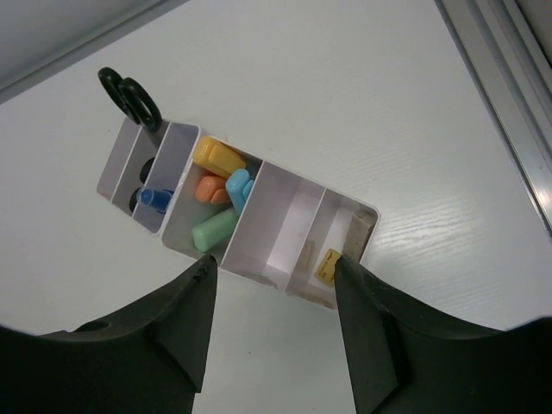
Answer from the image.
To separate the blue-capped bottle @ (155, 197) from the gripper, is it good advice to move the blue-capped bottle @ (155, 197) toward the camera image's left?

Yes.

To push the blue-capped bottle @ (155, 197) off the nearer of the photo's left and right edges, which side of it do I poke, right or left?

Right.

